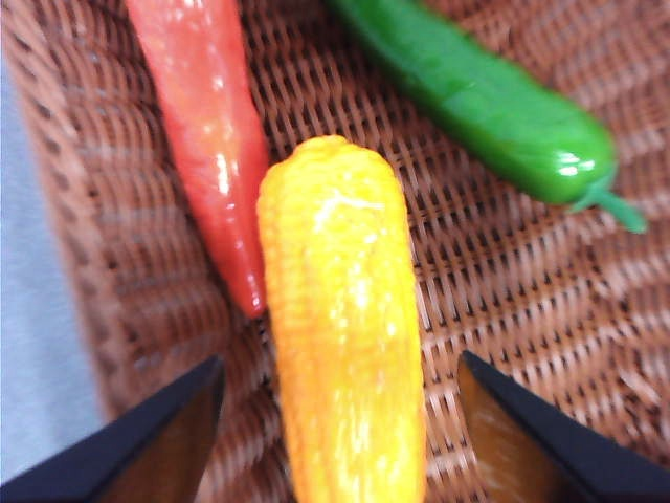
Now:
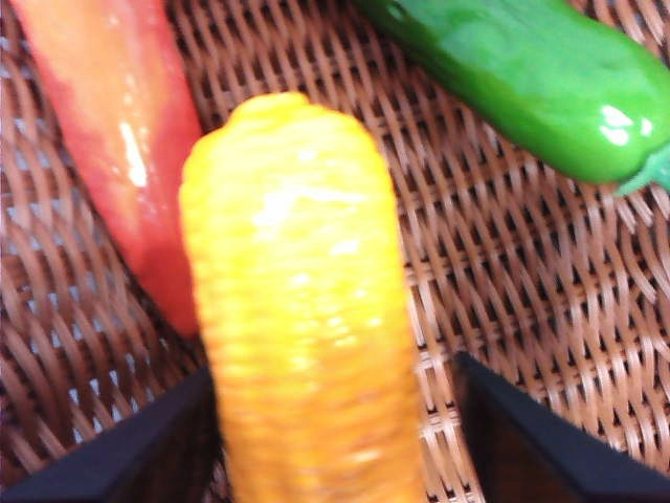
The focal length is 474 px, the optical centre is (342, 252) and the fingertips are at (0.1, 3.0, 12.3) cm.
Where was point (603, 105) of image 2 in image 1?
[557, 148]
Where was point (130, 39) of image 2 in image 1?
[228, 96]
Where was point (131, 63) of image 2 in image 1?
[228, 112]
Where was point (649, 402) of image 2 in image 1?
[605, 378]
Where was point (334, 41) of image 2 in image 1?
[364, 98]
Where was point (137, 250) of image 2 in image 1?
[221, 245]
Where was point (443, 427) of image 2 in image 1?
[445, 394]
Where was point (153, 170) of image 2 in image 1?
[237, 187]
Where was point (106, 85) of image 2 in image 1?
[210, 126]
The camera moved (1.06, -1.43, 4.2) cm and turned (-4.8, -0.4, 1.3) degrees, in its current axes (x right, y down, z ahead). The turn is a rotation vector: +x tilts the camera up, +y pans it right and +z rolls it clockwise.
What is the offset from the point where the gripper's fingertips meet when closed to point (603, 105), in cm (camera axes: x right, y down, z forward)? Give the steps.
Same point in image 1: (557, 148)
Lens distortion: small
Without the rotation = (557, 148) rotated by (4.8, 0.4, -1.3) degrees = (563, 100)
Disparity in x = 563 - 603 = -40 px
Pixels from centre = 563 - 342 = 221 px
Depth = (focal length * move right - pixels from centre * move ahead) / disparity = (474 * 1.06 - 221 * 4.2) / (-40) = (502.44 - 928.2) / (-40) = -425.76 / (-40) = 10.6 cm
Right of the camera = (x - centre x) * depth / focal length = (603 - 342) * 10.6 / 474 = 5.8 cm
Down from the camera = (y - centre y) * depth / focal length = (105 - 252) * 10.6 / 474 = -3.3 cm
Offset = (right, down, depth) - fingertips = (5.8, -3.3, 10.6) - (0.1, 3.0, 12.3) = (5.7, -6.3, -1.7) cm
Would closing now pinch that exact spot? no
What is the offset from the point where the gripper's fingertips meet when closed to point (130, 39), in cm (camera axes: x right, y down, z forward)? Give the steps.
Same point in image 1: (228, 96)
Lens distortion: small
Without the rotation = (228, 96) rotated by (4.8, 0.4, -1.3) degrees = (224, 54)
Disparity in x = 224 - 130 = 94 px
Pixels from centre = 224 - 342 = -118 px
Depth = (focal length * move right - pixels from centre * move ahead) / disparity = (474 * 1.06 - (-118) * 4.2) / 94 = (502.44 - (-495.6)) / 94 = 998.04 / 94 = 10.6 cm
Right of the camera = (x - centre x) * depth / focal length = (130 - 342) * 10.6 / 474 = -4.7 cm
Down from the camera = (y - centre y) * depth / focal length = (39 - 252) * 10.6 / 474 = -4.8 cm
Offset = (right, down, depth) - fingertips = (-4.7, -4.8, 10.6) - (0.1, 3.0, 12.3) = (-4.8, -7.8, -1.7) cm
Would closing now pinch that exact spot? no
